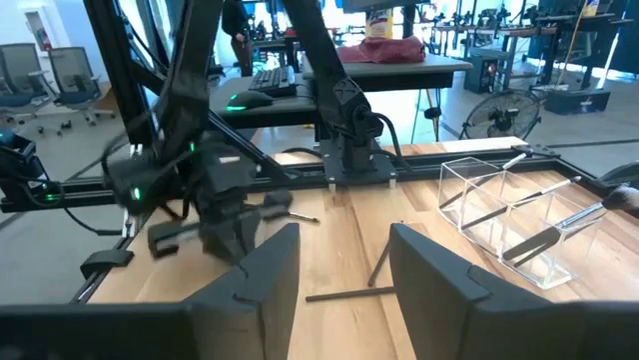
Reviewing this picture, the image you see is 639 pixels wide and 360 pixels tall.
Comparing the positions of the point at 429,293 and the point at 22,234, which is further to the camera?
the point at 22,234

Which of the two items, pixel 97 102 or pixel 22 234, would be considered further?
pixel 97 102

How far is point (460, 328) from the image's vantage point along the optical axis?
0.211ft

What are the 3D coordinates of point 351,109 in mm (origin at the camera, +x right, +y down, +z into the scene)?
(57, -117, 523)

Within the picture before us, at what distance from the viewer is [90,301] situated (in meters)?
0.372

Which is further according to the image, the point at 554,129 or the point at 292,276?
the point at 554,129

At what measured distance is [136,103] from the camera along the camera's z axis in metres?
0.503

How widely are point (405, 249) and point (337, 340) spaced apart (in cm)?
25.6

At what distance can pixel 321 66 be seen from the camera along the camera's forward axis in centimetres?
49.0

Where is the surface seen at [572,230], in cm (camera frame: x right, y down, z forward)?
(26.0, 4.9, 32.5)

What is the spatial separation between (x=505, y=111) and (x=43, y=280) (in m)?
3.159

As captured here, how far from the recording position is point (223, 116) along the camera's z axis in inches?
33.78

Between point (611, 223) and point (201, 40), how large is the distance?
58.8 centimetres

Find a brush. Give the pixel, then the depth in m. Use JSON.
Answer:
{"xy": [351, 293], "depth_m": 0.358}

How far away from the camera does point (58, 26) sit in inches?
146.14

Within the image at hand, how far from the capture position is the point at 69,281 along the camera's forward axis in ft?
5.277

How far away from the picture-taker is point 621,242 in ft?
1.331

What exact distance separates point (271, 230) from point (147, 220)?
0.701ft
